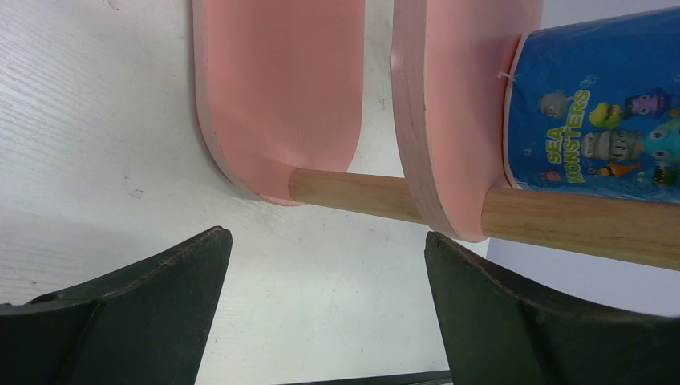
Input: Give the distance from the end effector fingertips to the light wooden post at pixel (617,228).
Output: That's about 132 mm.
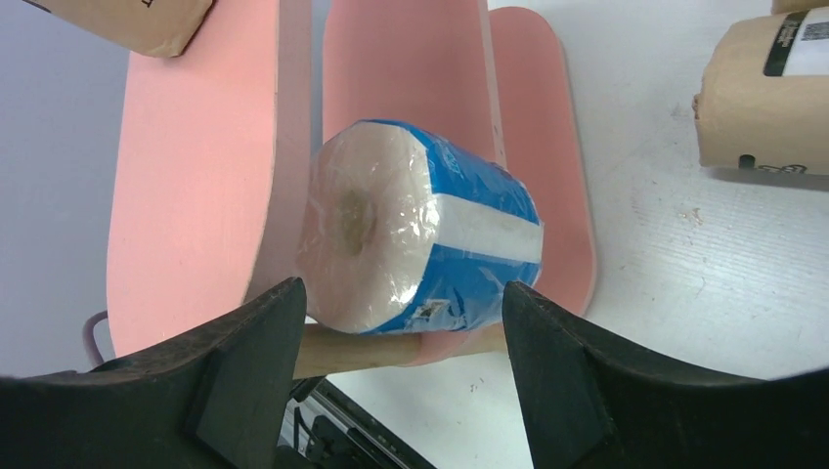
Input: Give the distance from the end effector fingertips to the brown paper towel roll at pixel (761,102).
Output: That's about 285 mm.
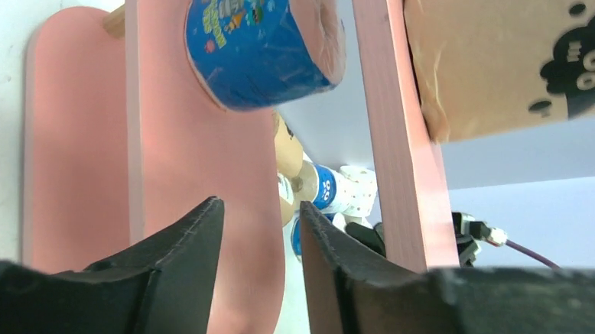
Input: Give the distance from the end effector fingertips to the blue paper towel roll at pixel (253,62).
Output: That's about 141 mm.
